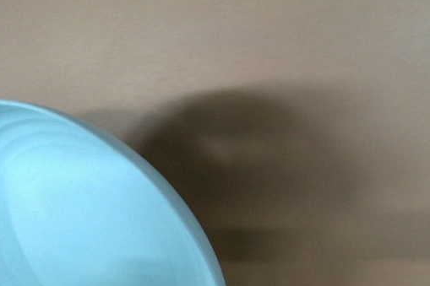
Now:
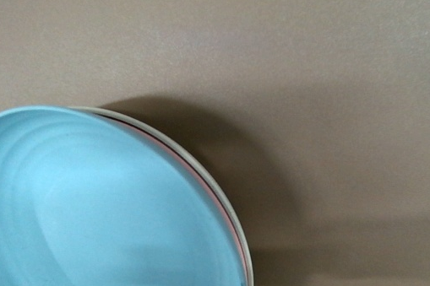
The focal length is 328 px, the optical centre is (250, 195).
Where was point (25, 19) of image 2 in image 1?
[37, 85]
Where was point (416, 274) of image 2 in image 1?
out of view
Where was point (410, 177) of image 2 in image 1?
[312, 222]
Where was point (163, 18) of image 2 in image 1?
[139, 94]
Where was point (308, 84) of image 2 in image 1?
[241, 151]
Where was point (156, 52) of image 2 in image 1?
[133, 117]
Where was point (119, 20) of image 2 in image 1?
[107, 93]
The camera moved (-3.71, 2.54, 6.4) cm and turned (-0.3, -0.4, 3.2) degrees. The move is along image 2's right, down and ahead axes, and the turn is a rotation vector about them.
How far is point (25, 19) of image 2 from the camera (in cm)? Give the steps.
Same point in image 1: (37, 85)
Lens distortion: small
With the camera's turn undone = (37, 85) rotated by (0.3, 0.4, -3.2) degrees = (34, 96)
Parallax in y = 96 - 19 = 77 px
Pixels from centre = 96 - 195 = -99 px
Depth = (focal length × move down - pixels from centre × move ahead) / parallax = (328 × 2.54 - (-99) × 6.4) / 77 = (833.12 - (-633.6)) / 77 = 1466.72 / 77 = 19.0 cm
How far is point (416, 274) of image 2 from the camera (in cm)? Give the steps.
Same point in image 1: out of view, so can't triangulate
Depth ≈ 19.0 cm
